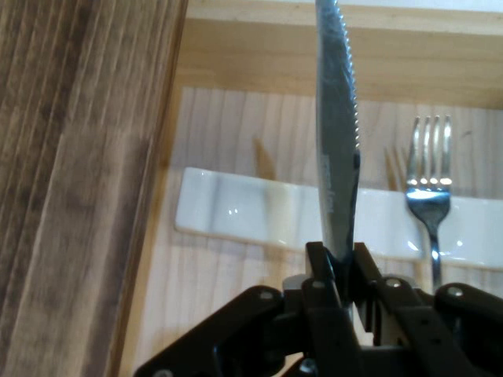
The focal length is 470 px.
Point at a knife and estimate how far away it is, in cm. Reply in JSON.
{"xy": [335, 94], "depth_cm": 15.1}
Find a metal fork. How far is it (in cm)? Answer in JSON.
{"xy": [428, 174], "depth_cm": 30.4}
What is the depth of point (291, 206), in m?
0.321
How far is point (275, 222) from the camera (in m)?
0.321
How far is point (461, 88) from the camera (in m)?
0.321
